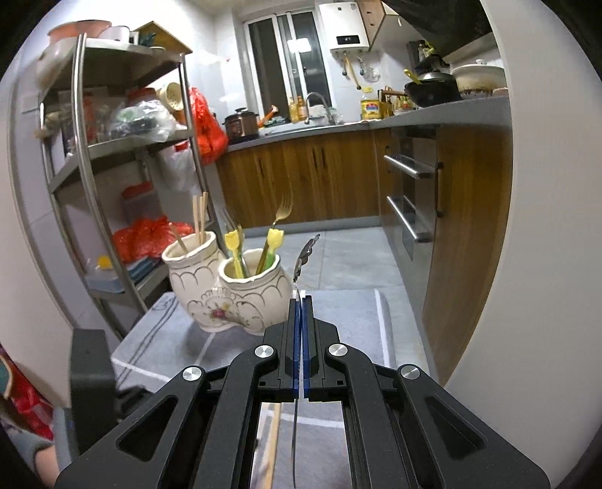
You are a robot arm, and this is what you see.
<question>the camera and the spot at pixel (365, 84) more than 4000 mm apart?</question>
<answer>no</answer>
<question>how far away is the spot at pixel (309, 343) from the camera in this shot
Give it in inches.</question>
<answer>Roughly 3.4 in.</answer>
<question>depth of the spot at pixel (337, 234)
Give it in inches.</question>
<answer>I'd estimate 67.9 in.</answer>
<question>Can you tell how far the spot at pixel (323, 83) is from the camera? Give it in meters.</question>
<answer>Looks like 1.814 m.</answer>
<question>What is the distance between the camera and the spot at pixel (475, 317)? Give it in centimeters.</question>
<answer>35.7 cm or so.</answer>
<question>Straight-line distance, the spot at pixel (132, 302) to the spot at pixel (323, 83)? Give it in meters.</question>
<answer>It comes to 2.277 m.</answer>
